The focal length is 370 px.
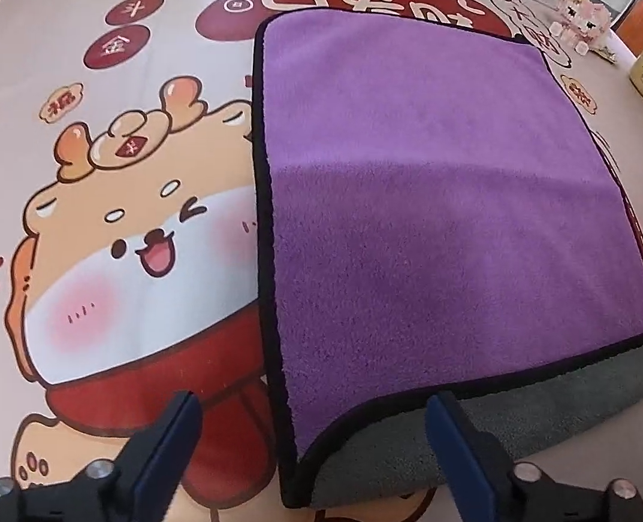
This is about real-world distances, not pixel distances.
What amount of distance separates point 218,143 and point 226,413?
14.1cm

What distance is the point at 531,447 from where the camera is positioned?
14.4 centimetres

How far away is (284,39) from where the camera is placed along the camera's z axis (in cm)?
23.2

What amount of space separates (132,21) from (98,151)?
0.526 feet

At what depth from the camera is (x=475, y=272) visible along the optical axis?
17.9cm

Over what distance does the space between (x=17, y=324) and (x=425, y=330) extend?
0.20 meters

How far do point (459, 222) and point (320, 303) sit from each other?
0.09 m

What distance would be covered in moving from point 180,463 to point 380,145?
18.3cm

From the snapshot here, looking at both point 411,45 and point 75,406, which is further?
point 411,45

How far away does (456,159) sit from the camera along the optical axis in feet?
0.68

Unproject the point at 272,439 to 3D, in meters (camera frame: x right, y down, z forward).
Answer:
(-0.020, 0.074, 0.140)

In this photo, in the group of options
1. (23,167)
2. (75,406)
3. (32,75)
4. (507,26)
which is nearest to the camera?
(75,406)

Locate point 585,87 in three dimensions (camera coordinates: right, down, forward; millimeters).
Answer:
(302, -210, 309)

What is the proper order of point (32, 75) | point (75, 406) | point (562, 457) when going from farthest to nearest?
point (32, 75)
point (562, 457)
point (75, 406)

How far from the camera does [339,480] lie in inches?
4.77

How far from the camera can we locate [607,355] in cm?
16.7

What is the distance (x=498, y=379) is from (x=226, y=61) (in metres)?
0.25

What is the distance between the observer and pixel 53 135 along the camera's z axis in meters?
0.18

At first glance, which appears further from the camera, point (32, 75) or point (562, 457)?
point (32, 75)

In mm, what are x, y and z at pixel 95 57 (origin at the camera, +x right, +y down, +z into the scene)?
(-174, -168, 218)

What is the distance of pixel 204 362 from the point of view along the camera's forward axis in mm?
148

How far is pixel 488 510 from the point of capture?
60 mm

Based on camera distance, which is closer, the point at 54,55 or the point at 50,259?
the point at 50,259
